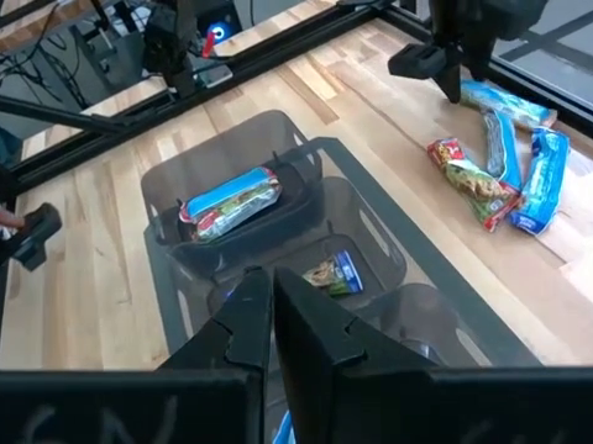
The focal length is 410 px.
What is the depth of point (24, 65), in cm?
159.1
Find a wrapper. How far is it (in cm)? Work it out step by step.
Position in the image: (529, 115)
Opposite edges: (461, 89), (551, 124)
Size in the image = √((551 - 461)² + (124 - 89)²) = 97 px
True size ≈ 10.6 cm
Distance from the camera = focal length · true size / size in the image = 410 · 10.6 / 97 = 44.8 cm
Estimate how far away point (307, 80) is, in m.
0.654
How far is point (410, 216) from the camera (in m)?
0.434
